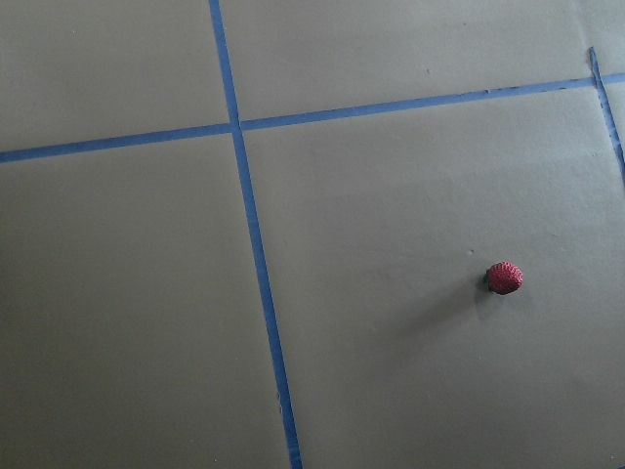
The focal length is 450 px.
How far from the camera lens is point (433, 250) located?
44.3cm

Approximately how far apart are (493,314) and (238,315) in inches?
9.64

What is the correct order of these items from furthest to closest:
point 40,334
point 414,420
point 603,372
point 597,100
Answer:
point 597,100 > point 603,372 > point 414,420 > point 40,334

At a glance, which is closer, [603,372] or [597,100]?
[603,372]

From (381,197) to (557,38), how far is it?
0.908ft

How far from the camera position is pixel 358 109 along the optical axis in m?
0.454

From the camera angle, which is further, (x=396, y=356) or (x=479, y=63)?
(x=479, y=63)

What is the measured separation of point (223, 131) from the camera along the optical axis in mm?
433

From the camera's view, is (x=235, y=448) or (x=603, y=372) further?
(x=603, y=372)

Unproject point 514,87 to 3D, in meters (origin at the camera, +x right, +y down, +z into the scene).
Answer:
(0.214, -0.159, 0.482)

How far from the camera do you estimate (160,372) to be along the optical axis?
39.3 centimetres

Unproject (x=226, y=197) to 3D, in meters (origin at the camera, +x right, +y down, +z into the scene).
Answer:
(-0.081, -0.037, 0.423)

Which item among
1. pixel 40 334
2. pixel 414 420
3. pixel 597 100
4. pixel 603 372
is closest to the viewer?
pixel 40 334

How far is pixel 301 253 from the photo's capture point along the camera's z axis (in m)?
0.425

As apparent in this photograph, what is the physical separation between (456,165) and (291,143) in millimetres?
168

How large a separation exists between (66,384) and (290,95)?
0.328m

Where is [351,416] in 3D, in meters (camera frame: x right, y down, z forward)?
(0.034, 0.162, 0.410)

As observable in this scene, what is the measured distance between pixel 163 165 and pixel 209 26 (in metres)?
0.147

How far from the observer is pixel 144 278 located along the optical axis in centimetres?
40.3

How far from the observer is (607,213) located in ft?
1.561

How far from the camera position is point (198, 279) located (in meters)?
0.409

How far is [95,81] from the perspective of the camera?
16.61 inches

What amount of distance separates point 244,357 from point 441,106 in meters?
0.316
